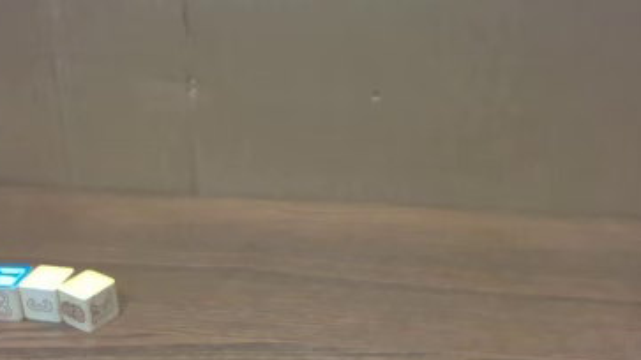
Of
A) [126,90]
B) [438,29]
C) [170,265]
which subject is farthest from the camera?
[126,90]

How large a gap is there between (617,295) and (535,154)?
0.597ft

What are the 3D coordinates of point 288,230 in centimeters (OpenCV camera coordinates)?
(-3.2, 5.1, 57.1)

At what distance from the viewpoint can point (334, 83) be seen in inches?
23.30

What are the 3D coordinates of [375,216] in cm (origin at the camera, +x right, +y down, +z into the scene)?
(5.7, 3.9, 60.7)

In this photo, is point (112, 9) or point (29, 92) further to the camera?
point (29, 92)

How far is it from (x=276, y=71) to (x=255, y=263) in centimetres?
20.4

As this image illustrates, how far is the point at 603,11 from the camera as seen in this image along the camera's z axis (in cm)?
55.0

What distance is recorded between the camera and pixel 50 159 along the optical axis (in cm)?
64.8

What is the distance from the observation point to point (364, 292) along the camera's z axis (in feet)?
1.537

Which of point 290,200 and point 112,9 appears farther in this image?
point 290,200

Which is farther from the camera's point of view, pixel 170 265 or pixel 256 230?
pixel 256 230

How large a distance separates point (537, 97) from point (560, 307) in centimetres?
22.7

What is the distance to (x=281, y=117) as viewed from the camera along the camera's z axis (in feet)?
1.997

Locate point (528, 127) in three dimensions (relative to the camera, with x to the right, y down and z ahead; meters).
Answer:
(0.213, -0.053, 0.596)

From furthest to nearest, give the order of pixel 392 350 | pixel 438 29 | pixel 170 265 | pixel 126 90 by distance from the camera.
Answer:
pixel 126 90, pixel 438 29, pixel 170 265, pixel 392 350

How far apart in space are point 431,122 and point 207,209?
0.830 feet

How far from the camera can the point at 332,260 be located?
0.515 m

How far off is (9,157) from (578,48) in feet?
2.039

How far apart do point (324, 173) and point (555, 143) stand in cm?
24.3

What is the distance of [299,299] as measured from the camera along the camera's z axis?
0.455 m

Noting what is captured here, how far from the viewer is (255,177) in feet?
2.091

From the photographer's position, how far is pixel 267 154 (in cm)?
62.5
